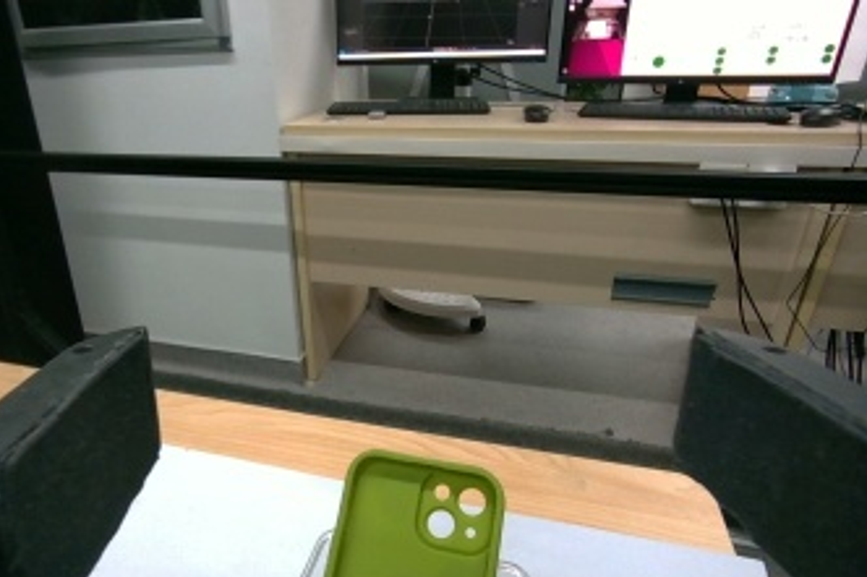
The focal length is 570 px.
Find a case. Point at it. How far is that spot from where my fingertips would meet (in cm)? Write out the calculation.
Where the fingertips would meet: at (408, 345), depth ≈ 11.2 cm
Case: at (413, 549), depth ≈ 26.5 cm
Forward = object depth − fingertip depth = 26.5 − 11.2 = 15.3 cm
Right of the fingertips ≈ 1.5 cm
Down from the fingertips ≈ 10.5 cm
Total distance = √(forward² + right² + down²) = √(15.3² + 1.5² + 10.5²) = 18.6 cm
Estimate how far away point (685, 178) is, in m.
0.908
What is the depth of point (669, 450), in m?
1.380
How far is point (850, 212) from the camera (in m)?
1.127
